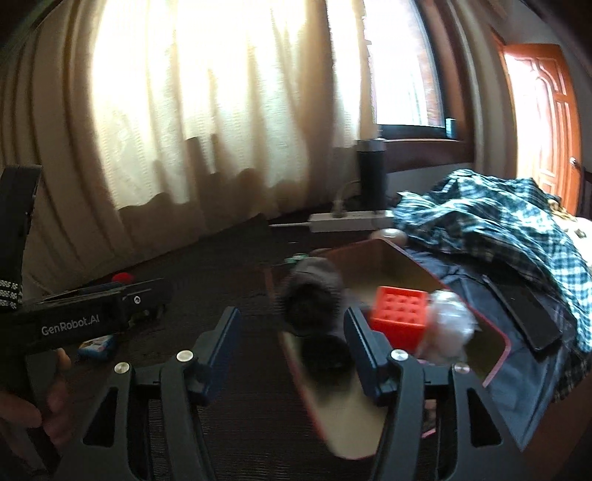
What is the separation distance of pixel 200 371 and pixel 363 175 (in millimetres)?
498

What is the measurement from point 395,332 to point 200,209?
19.49 inches

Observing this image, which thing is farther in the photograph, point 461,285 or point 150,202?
point 150,202

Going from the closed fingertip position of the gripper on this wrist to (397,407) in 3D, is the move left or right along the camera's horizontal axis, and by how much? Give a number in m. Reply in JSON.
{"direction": "right", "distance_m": 0.030}

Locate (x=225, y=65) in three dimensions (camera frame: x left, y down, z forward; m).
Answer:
(0.149, -0.423, 0.368)

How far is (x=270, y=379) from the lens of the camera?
20.9cm

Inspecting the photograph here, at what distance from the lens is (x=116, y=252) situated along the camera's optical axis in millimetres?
485

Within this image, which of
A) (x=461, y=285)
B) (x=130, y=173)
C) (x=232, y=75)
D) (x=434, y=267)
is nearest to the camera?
(x=461, y=285)

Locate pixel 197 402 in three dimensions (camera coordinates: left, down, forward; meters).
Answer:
(0.033, 0.052, 0.061)

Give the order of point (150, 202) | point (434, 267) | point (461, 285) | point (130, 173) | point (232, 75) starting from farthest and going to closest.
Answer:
point (150, 202)
point (130, 173)
point (232, 75)
point (434, 267)
point (461, 285)

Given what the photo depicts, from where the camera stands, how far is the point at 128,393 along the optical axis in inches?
1.94

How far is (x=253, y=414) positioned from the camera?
174 mm

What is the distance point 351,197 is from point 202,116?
0.48m

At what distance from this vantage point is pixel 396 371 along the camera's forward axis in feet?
0.22

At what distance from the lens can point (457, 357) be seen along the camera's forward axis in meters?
0.14

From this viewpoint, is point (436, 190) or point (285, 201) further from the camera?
point (436, 190)

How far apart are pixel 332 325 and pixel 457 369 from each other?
5.04 inches

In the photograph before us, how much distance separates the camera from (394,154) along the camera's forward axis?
0.69 m

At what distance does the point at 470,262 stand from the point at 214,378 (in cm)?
40.6

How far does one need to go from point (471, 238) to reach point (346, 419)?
34.3cm

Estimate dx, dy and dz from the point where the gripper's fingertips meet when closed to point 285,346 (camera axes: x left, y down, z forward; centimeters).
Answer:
(0.8, 7.1, 11.5)

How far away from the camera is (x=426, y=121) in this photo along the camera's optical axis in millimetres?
819

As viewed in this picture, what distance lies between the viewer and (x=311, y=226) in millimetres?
501

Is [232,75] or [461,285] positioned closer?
[461,285]

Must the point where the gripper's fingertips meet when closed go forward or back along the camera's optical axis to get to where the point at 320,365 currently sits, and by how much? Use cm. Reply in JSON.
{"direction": "forward", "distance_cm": 5.5}

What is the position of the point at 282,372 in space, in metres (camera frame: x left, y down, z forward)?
(0.009, 0.126, 0.215)

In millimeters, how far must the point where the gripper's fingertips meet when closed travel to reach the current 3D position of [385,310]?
115
